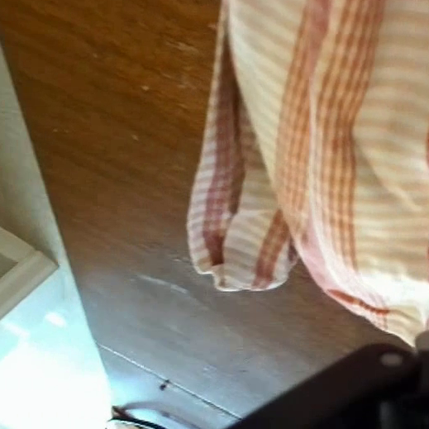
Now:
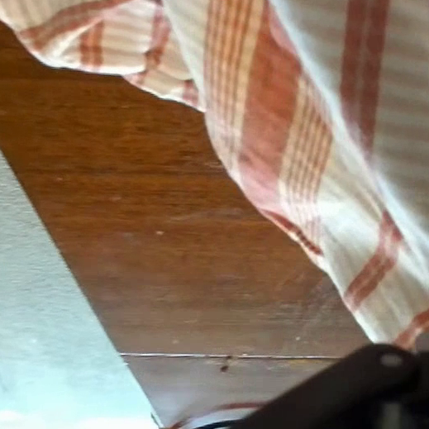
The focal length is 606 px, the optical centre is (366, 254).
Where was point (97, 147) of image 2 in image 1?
[104, 215]
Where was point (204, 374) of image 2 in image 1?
[148, 384]
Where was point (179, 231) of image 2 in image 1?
[146, 286]
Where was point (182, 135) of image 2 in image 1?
[156, 233]
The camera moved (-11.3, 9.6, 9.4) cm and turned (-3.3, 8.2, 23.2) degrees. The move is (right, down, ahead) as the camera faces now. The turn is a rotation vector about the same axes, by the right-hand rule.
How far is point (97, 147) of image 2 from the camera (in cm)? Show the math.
Same point in image 1: (104, 215)
Lens distortion: small
Without the rotation = (104, 215) rotated by (3.3, -8.2, -23.2) degrees = (-5, 310)
Shift in y = 310 - 147 = 163 px
Pixels from centre = 310 - 254 = 56 px
Depth = (focal length * move down - pixels from centre * move ahead) / shift = (606 * 9.6 - 56 * 9.4) / 163 = (5817.6 - 526.4) / 163 = 5291.2 / 163 = 32.5 cm
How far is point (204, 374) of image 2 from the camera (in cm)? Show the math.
Same point in image 1: (148, 384)
Lens distortion: small
Without the rotation = (148, 384) rotated by (3.3, -8.2, -23.2) degrees = (117, 451)
Shift in x = 117 - 204 = -87 px
Pixels from centre = 117 - 366 = -249 px
Depth = (focal length * move right - pixels from centre * move ahead) / shift = (606 * (-11.3) - (-249) * 9.4) / (-87) = (-6847.8 - (-2340.6)) / (-87) = -4507.2 / (-87) = 51.8 cm
